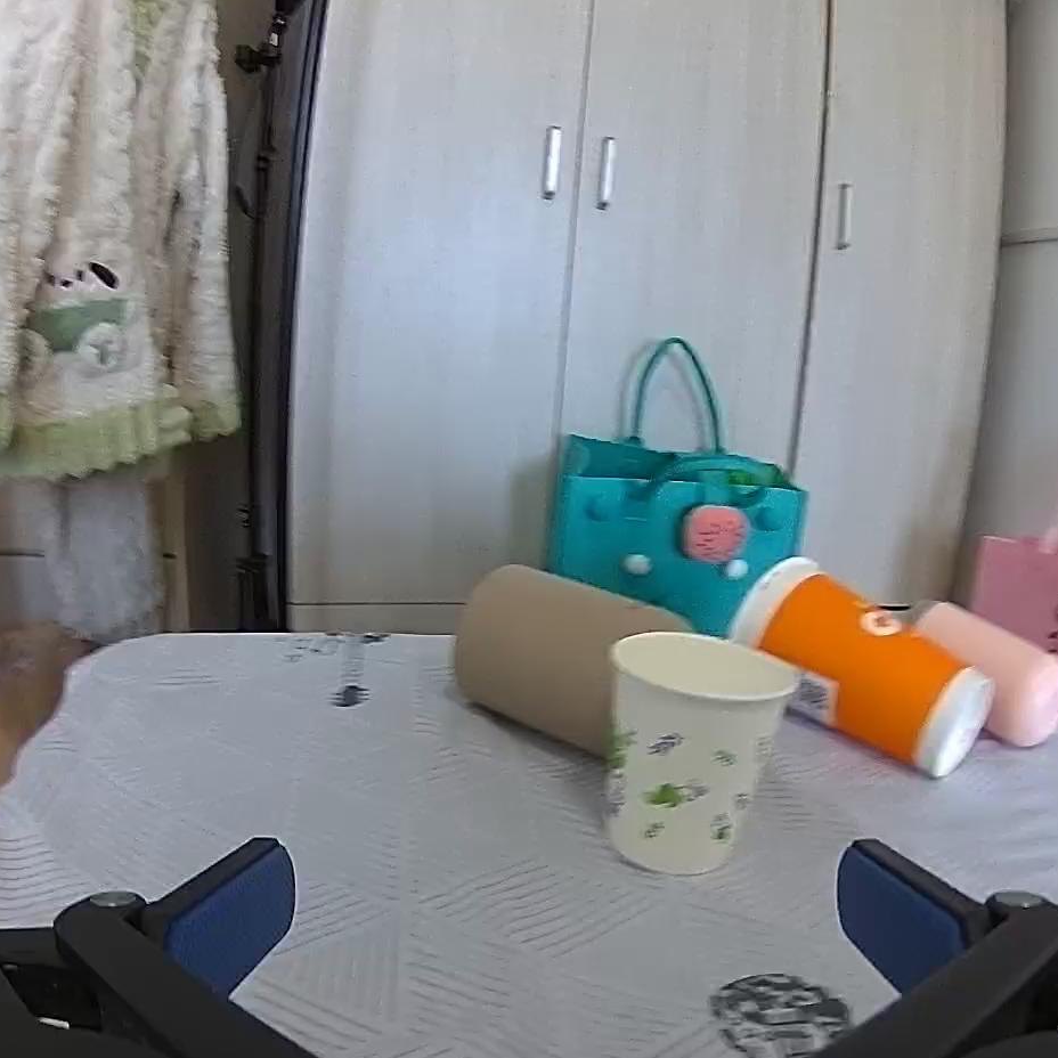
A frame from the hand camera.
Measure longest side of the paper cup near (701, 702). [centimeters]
10 centimeters

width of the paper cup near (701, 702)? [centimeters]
6 centimeters

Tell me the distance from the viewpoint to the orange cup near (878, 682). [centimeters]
42 centimeters

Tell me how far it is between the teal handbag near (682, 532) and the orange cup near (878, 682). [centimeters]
56 centimeters

